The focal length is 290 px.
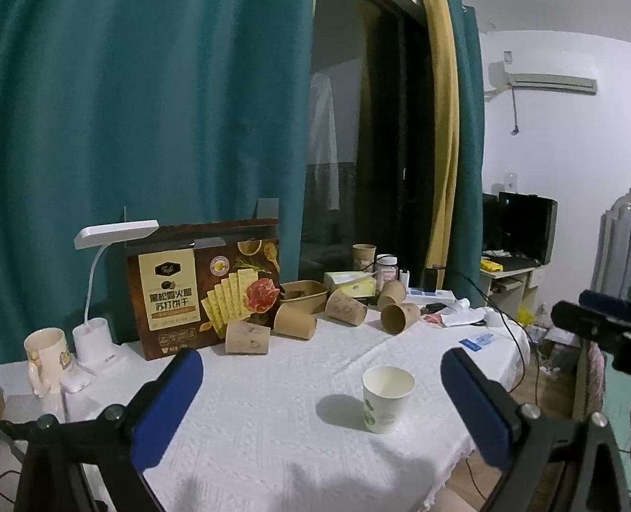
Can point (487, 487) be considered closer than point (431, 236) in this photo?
Yes

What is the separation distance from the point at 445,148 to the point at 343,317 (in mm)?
902

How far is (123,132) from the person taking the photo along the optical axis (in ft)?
1.500

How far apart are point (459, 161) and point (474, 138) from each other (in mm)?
142

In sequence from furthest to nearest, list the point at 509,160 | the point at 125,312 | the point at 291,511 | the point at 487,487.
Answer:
1. the point at 509,160
2. the point at 487,487
3. the point at 125,312
4. the point at 291,511

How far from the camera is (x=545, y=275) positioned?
5.495 ft

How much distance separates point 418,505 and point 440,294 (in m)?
0.666

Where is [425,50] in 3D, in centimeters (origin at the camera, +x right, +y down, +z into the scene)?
(55.8, -107.5, 112.4)

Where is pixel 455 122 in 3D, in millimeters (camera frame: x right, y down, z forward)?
(623, -607, 1084)

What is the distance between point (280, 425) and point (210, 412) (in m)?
0.111

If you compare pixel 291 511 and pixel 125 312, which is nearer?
pixel 291 511

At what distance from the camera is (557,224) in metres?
1.564

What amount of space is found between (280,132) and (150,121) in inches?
12.20

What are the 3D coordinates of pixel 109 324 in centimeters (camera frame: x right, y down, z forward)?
(-47.8, 15.3, 52.7)

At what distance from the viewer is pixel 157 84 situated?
0.467m

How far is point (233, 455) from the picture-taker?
293 millimetres

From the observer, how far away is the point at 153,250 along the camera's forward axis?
18.28 inches

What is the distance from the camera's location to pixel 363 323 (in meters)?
0.697

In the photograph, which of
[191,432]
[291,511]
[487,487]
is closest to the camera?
[291,511]

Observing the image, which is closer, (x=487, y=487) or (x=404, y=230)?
(x=487, y=487)

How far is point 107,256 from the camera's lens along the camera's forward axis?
1.657 ft

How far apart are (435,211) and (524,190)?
49.27 inches

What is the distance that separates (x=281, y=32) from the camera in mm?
557
